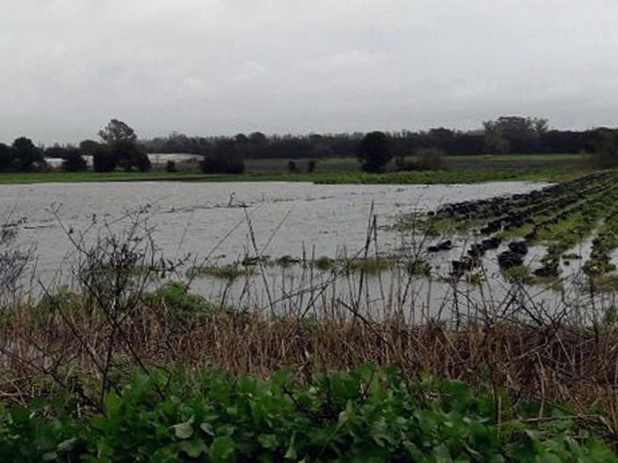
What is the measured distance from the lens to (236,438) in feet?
11.6

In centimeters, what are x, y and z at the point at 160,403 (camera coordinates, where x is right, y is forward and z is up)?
(-67, 375, -78)

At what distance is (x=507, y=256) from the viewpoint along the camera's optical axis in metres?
16.5

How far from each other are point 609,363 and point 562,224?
72.1 ft

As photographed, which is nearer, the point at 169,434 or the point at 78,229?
the point at 169,434

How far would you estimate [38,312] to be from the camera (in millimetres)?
8112

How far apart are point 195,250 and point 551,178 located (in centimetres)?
6412

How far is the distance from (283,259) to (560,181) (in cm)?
6080

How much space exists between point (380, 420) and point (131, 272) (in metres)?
4.56

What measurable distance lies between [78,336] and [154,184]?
69.4 meters

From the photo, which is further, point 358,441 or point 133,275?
point 133,275

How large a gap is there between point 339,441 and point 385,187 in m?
63.1

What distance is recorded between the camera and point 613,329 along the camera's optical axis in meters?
6.88

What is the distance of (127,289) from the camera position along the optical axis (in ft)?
26.4

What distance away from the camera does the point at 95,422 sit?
3.58 metres

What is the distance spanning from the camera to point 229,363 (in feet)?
19.7

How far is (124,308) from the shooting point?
5.97 metres

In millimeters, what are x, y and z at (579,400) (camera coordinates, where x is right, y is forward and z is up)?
(1626, 5211, -1020)

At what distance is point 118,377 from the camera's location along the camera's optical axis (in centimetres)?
509

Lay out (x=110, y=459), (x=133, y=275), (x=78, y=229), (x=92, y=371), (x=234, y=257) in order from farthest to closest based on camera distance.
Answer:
(x=78, y=229)
(x=234, y=257)
(x=133, y=275)
(x=92, y=371)
(x=110, y=459)

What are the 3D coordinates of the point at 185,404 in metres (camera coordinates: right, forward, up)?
(-0.56, 3.78, -0.79)

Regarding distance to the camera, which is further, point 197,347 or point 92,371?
point 197,347

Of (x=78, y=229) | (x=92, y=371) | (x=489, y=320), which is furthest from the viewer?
(x=78, y=229)
